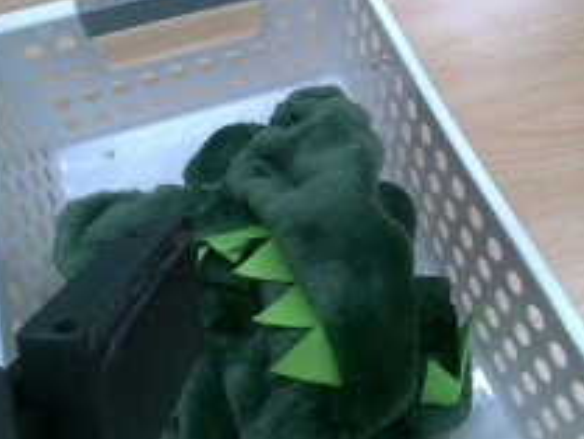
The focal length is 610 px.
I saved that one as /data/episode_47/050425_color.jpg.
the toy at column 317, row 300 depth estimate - 16.7 centimeters
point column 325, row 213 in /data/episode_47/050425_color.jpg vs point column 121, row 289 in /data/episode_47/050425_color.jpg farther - Point column 325, row 213 in /data/episode_47/050425_color.jpg
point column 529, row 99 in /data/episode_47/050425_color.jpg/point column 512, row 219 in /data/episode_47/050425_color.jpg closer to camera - Point column 512, row 219 in /data/episode_47/050425_color.jpg
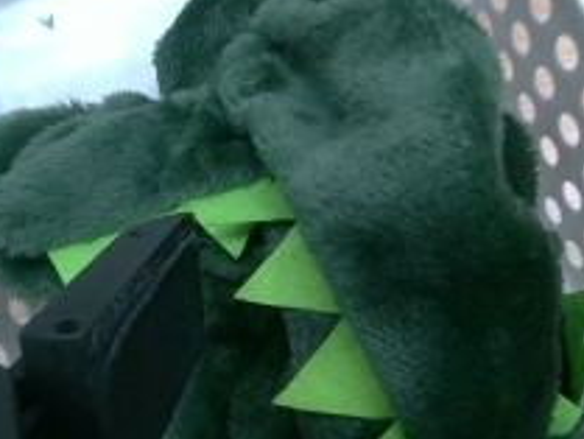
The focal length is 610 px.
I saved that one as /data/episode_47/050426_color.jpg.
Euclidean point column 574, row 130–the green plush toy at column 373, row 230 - 8.3 centimeters
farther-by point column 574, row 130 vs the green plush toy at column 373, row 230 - 5.4 centimeters
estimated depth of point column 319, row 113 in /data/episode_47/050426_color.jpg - 12.1 centimeters
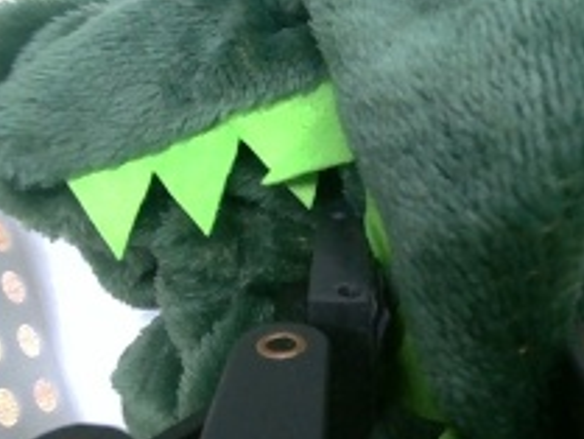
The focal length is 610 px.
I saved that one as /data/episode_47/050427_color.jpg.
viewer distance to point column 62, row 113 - 9.0 centimeters
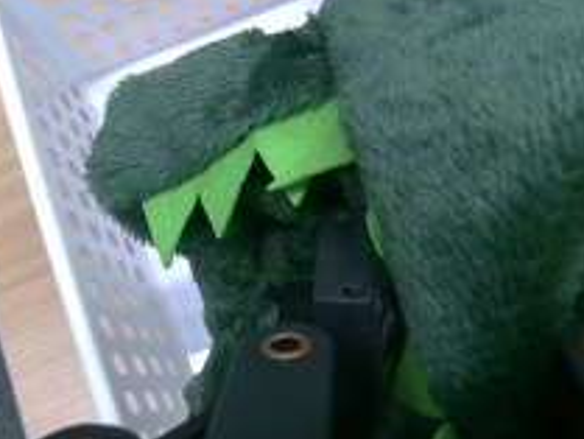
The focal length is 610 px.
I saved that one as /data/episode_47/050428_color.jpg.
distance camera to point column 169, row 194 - 9.8 centimeters
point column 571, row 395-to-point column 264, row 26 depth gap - 24.6 centimeters
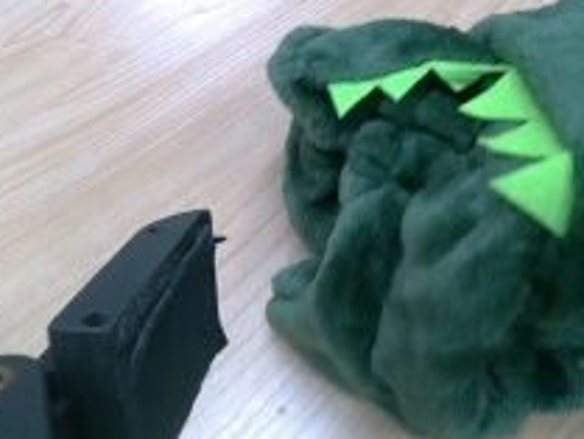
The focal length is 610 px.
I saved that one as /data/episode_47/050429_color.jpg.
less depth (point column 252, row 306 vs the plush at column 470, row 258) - The plush at column 470, row 258
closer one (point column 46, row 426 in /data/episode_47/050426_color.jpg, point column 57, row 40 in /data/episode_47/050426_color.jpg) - Point column 46, row 426 in /data/episode_47/050426_color.jpg
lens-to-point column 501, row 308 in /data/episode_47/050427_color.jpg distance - 6.7 centimeters
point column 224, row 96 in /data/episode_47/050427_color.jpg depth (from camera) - 8.8 centimeters
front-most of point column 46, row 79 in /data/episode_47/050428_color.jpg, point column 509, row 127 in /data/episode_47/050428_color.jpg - Point column 509, row 127 in /data/episode_47/050428_color.jpg
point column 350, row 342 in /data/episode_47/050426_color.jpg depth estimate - 10.0 centimeters
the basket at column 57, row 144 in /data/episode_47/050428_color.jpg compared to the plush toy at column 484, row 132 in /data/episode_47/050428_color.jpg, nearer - The plush toy
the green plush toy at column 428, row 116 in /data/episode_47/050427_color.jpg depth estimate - 6.7 centimeters
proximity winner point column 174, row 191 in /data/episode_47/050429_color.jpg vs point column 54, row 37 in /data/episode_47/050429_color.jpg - Point column 174, row 191 in /data/episode_47/050429_color.jpg
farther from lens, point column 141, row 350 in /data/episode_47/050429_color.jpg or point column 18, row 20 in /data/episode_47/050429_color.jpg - Point column 18, row 20 in /data/episode_47/050429_color.jpg
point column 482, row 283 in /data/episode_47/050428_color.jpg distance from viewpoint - 6.3 centimeters
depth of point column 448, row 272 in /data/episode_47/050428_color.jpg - 6.4 centimeters
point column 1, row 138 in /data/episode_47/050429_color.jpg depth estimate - 26.9 centimeters
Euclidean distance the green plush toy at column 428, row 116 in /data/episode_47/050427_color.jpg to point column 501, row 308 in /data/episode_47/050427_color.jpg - 2.3 centimeters
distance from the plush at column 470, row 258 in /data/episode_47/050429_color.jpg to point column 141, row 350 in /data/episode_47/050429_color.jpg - 8.7 centimeters
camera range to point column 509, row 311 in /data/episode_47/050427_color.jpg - 6.7 centimeters
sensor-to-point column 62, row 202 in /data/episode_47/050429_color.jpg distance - 25.2 centimeters
